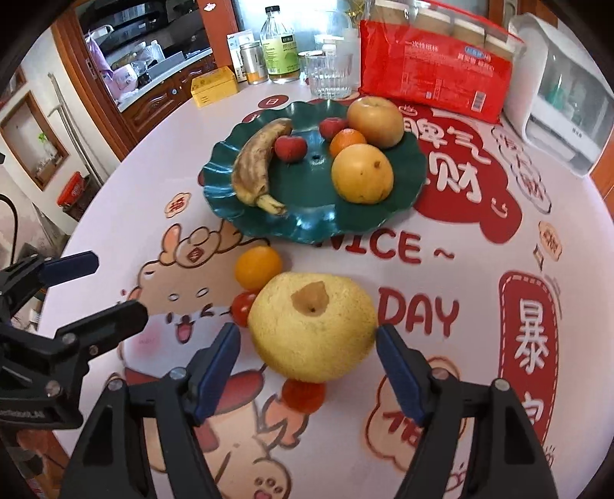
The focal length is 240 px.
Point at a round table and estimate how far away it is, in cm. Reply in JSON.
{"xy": [480, 269], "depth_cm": 17.1}
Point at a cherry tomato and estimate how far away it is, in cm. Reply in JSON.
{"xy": [243, 307], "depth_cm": 15.6}
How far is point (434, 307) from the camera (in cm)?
16.3
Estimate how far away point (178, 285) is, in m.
0.20
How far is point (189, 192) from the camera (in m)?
0.25
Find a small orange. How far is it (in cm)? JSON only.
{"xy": [258, 268], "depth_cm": 16.5}
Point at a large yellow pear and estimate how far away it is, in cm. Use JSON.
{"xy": [313, 334], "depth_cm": 10.7}
